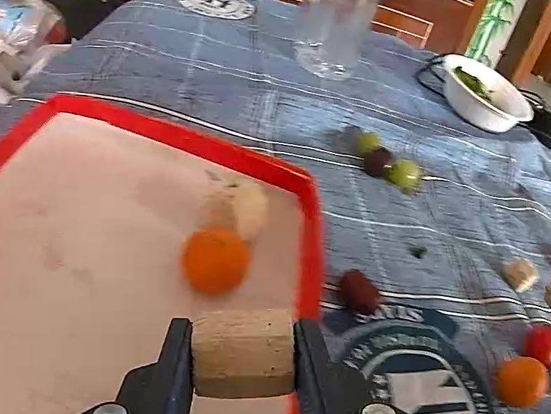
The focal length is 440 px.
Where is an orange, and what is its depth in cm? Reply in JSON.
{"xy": [214, 256], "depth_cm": 22.5}
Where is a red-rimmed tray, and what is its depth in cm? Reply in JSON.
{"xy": [40, 283], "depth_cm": 20.8}
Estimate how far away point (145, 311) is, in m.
0.218
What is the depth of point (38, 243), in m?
0.225
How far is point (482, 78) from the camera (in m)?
0.573
